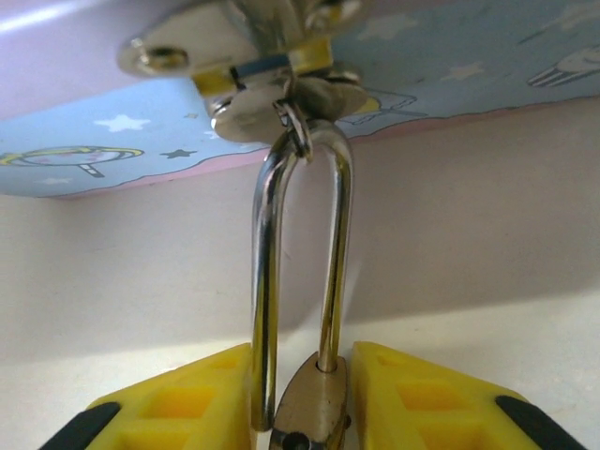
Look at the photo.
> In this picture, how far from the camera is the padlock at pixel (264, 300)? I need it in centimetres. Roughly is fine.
Approx. 6 cm
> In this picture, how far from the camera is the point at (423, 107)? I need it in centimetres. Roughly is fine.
Approx. 7 cm
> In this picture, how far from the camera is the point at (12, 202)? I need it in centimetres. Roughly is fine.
Approx. 11 cm
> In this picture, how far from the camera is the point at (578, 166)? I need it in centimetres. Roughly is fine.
Approx. 9 cm
